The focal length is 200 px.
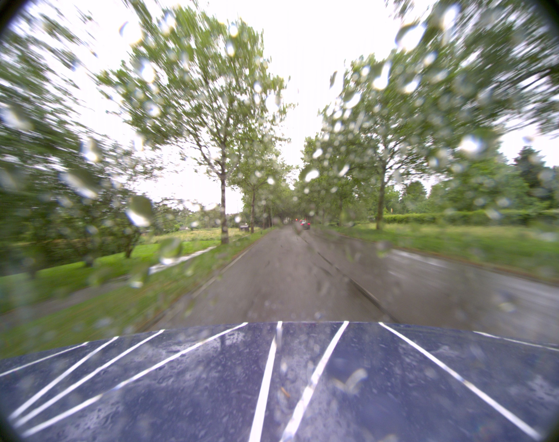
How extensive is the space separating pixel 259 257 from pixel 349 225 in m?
60.7

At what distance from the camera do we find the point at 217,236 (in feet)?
121

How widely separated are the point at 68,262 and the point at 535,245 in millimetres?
37040

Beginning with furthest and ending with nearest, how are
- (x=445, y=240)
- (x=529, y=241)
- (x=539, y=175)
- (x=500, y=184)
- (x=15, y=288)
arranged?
1. (x=539, y=175)
2. (x=500, y=184)
3. (x=445, y=240)
4. (x=529, y=241)
5. (x=15, y=288)

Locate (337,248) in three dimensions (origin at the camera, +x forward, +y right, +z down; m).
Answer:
(11.40, 3.31, 1.48)

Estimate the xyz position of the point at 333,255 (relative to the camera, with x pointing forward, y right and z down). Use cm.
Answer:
(932, 254, 154)

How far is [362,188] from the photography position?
2759cm

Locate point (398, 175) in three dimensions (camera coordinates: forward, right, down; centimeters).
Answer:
(2162, 1303, -521)

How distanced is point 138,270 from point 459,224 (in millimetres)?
35153

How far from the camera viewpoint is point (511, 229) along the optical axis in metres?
18.6

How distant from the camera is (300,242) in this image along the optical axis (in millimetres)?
15256

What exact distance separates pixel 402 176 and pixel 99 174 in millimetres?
22566

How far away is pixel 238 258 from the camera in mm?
9036

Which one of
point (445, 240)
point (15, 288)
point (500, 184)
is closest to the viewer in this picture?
point (15, 288)

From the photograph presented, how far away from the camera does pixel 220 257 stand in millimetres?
8994

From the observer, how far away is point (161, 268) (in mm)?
13831

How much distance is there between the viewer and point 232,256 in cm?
917

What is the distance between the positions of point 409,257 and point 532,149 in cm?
5369

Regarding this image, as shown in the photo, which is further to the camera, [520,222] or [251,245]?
[520,222]

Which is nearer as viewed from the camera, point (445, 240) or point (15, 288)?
point (15, 288)

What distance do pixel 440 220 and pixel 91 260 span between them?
3991cm

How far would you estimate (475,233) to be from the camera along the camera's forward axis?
62.0ft

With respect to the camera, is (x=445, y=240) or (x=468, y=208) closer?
(x=445, y=240)
